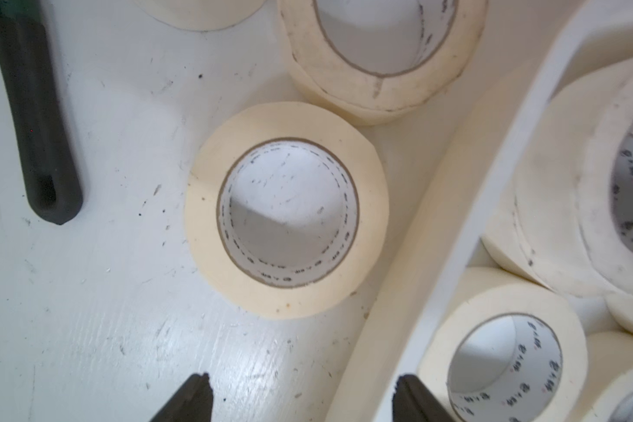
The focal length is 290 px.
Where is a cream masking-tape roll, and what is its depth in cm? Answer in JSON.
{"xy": [286, 212], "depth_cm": 20.0}
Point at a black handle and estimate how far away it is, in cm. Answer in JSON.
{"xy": [20, 40], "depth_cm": 15.7}
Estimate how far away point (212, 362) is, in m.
0.208
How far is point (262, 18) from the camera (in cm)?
18.2
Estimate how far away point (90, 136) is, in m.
0.181
